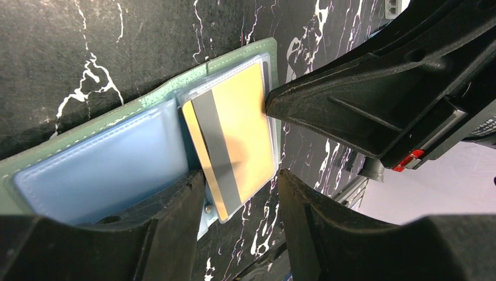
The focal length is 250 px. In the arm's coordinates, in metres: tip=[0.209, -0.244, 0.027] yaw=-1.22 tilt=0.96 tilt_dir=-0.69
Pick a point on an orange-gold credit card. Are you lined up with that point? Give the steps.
Orange-gold credit card: pixel (237, 135)
Spot straight below the gripper: (230, 169)
Offset right in the picture ~ 0.006 m
Offset up in the picture ~ 0.019 m
Picture right, in the arm's axes = (cos(yaw), sin(yaw)) = (cos(-1.22), sin(-1.22)) = (0.344, -0.939)
Picture up, in the arm's axes = (-sin(yaw), cos(yaw)) = (0.939, 0.344)
Move = offset right * picture right + offset up * picture up = 0.006 * (0.344, -0.939) + 0.019 * (0.939, 0.344) = (0.020, 0.001) m
Goal = tip + move = (0.209, -0.244) + (0.020, 0.001) = (0.229, -0.243) m
Length of the move = sqrt(0.020**2 + 0.001**2) = 0.02002 m
Lined up (within 0.02 m)? 0.02002 >= 0.02, so no
